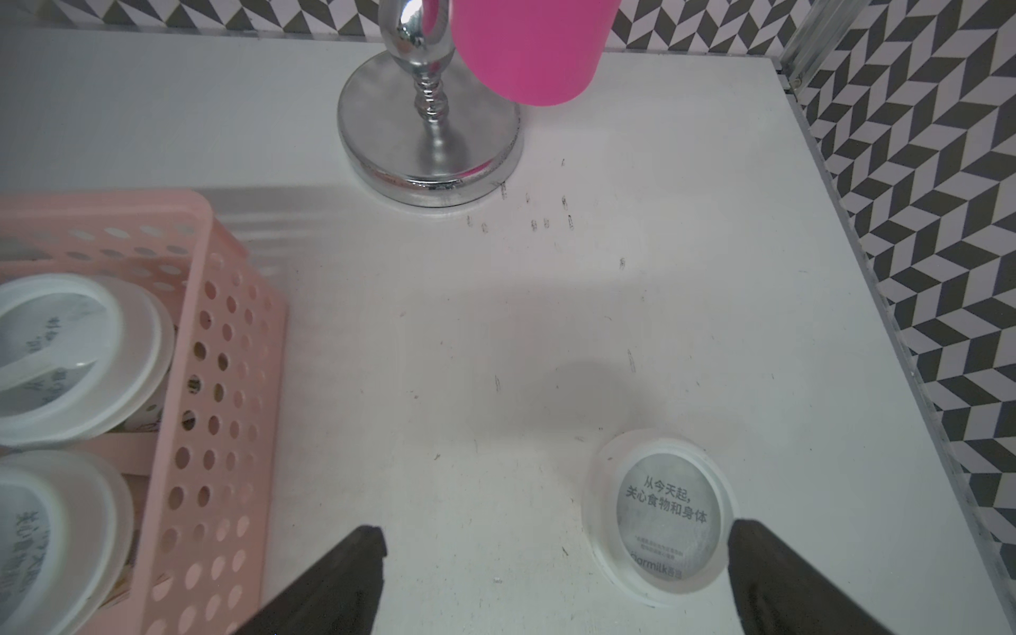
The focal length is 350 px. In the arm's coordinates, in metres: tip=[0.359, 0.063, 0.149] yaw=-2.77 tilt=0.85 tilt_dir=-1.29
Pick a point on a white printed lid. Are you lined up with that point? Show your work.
White printed lid: at (658, 501)
Going straight down, the gripper lands at: (515, 507)
Gap right in the picture ≈ 0.065 m
Gap up in the picture ≈ 0.006 m
Picture right, in the arm's axes = (cos(yaw), sin(yaw)) = (cos(-2.77), sin(-2.77)) = (-0.932, -0.363)
Picture up, in the arm's axes = (-sin(yaw), cos(yaw)) = (0.363, -0.932)
Move = gap right * picture right + gap up * picture up = 0.065 * (-0.932, -0.363) + 0.006 * (0.363, -0.932) = (-0.058, -0.029) m
Target = tip + move = (0.359, 0.063) + (-0.058, -0.029) = (0.301, 0.034) m
Distance to move = sqrt((-0.058)^2 + (-0.029)^2) = 0.065 m
Lined up (within 0.02 m)? 0.065 >= 0.02, so no
